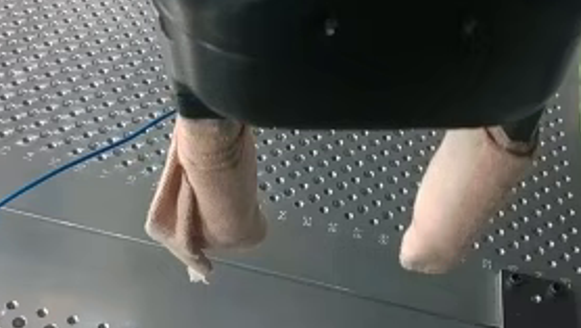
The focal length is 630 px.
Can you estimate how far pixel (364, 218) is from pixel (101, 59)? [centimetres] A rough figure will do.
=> About 28 cm.
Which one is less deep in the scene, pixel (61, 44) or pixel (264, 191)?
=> Pixel (264, 191).
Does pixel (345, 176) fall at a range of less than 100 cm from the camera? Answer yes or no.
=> Yes.
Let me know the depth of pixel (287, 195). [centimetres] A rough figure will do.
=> About 50 cm.
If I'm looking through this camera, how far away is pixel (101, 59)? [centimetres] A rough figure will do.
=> About 59 cm.
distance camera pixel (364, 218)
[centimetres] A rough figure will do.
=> About 49 cm.
